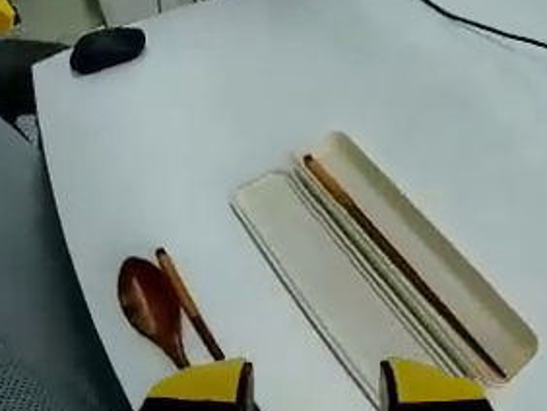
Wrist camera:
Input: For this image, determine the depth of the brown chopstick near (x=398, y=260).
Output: 28.5 cm.
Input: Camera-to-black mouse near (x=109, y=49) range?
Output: 43.9 cm.
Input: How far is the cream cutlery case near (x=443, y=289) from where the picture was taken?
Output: 26.7 cm.
